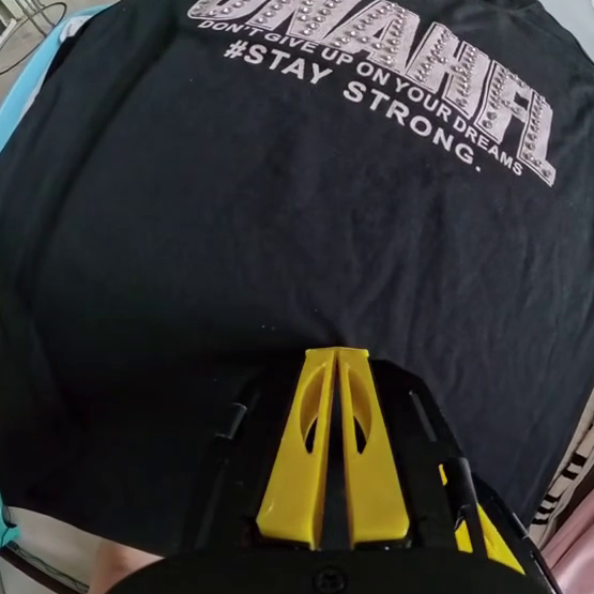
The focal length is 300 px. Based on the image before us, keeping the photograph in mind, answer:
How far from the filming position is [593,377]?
20.9cm

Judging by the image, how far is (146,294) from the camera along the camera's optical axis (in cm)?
18.8

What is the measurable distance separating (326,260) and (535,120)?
27.0 cm

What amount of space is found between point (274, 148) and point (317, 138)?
0.031m

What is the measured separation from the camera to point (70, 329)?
0.182 m

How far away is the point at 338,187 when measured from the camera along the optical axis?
0.652 ft

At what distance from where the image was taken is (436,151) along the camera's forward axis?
204 mm

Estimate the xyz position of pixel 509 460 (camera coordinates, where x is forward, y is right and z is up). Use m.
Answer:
(0.198, 0.192, -0.144)

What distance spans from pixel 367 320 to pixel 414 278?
4.6 centimetres

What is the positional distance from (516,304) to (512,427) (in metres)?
0.109

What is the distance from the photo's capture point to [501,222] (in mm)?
206

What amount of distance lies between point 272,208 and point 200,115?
0.093 m

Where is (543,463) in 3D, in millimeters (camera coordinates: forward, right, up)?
(202, 246, -161)

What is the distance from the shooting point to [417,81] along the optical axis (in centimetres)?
20.3

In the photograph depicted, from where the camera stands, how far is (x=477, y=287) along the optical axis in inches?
7.95

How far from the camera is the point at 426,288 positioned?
199 mm

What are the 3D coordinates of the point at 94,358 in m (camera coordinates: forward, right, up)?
(0.183, -0.143, -0.037)
